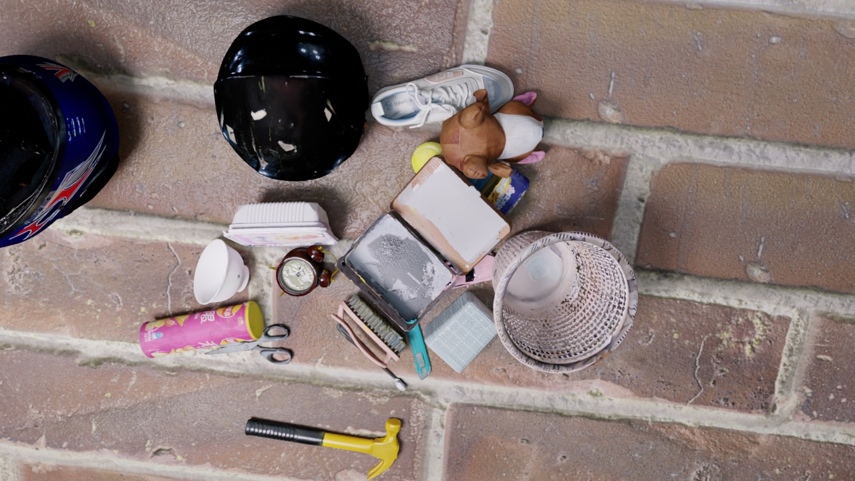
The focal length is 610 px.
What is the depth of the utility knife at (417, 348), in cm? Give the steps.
Opposite edges: (413, 328), (426, 377)
True size across the line of sight ~ 9.6 cm
Size in pixels = sqrt((426 - 413)**2 + (377 - 328)**2) = 51 px
Depth = focal length * true size / size in pixels = 610 * 9.6 / 51 = 114.8 cm
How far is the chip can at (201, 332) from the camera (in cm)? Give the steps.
Opposite edges: (139, 343), (263, 318)
True size across the line of sight ~ 23.2 cm
Size in pixels = sqrt((263 - 139)**2 + (343 - 318)**2) = 126 px
Depth = focal length * true size / size in pixels = 610 * 23.2 / 126 = 112.3 cm
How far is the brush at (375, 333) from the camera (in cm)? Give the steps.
Opposite edges: (339, 304), (399, 359)
True size across the line of sight ~ 14.8 cm
Size in pixels = sqrt((399 - 339)**2 + (359 - 304)**2) = 81 px
Depth = focal length * true size / size in pixels = 610 * 14.8 / 81 = 111.5 cm
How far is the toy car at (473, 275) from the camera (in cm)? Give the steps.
Opposite edges: (451, 288), (494, 259)
True size across the line of sight ~ 9.4 cm
Size in pixels = sqrt((494 - 451)**2 + (288 - 259)**2) = 52 px
Depth = focal length * true size / size in pixels = 610 * 9.4 / 52 = 110.3 cm
